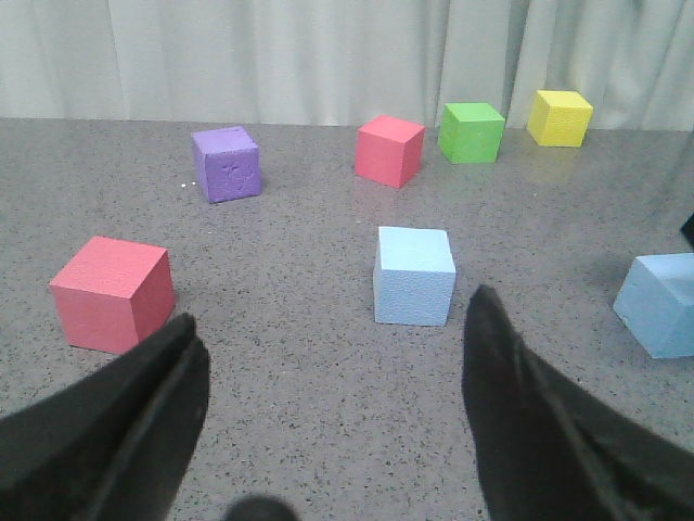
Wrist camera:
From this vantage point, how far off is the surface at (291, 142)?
29 inches
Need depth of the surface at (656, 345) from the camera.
17 inches
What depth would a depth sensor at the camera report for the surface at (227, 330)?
17 inches
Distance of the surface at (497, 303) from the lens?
4 inches
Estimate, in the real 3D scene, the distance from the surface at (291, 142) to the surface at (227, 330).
14 inches
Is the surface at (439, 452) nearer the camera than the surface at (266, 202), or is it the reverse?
The surface at (439, 452)
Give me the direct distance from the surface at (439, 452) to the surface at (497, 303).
11 inches
